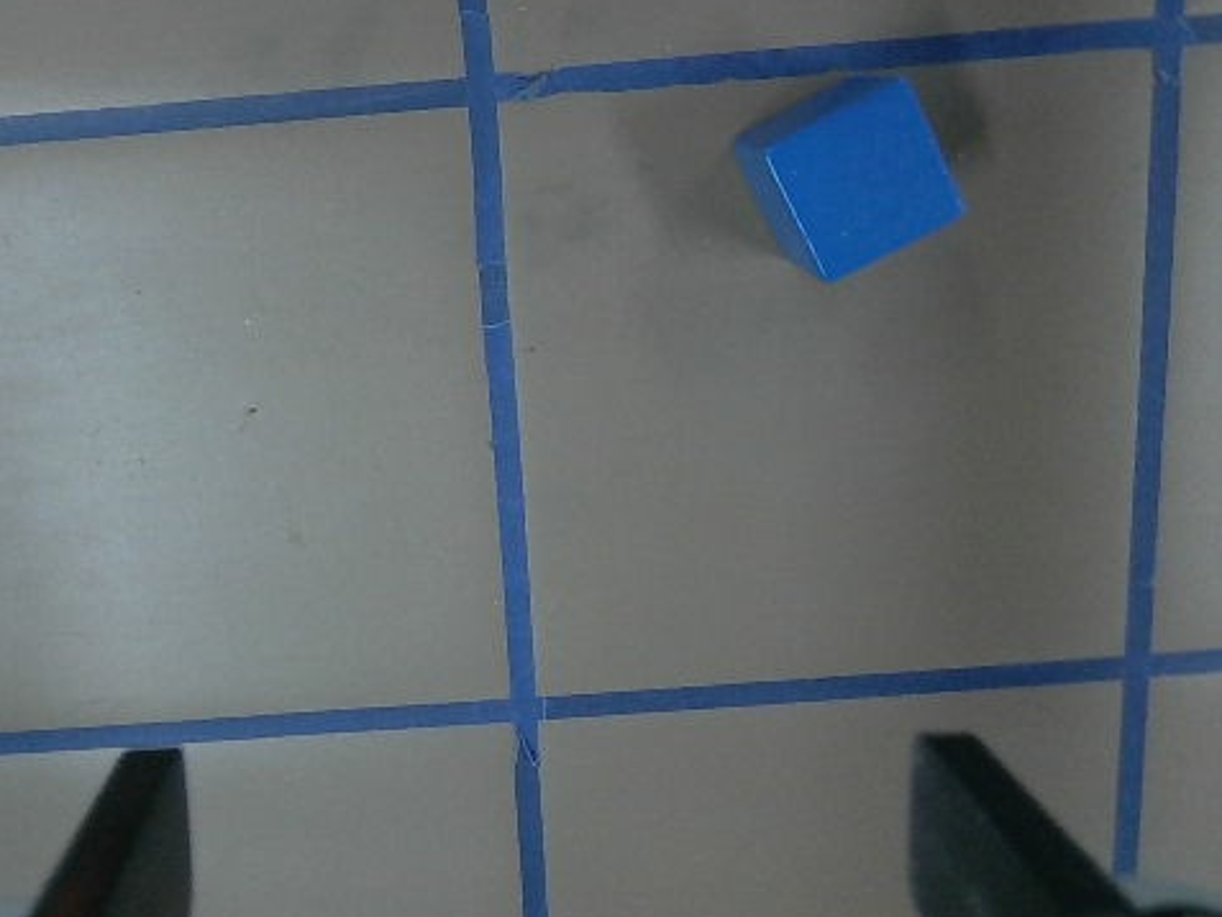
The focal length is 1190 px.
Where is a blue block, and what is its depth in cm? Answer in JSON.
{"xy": [851, 178], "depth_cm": 36.9}
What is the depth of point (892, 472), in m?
0.440
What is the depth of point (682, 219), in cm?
42.1
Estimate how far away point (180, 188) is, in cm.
42.2
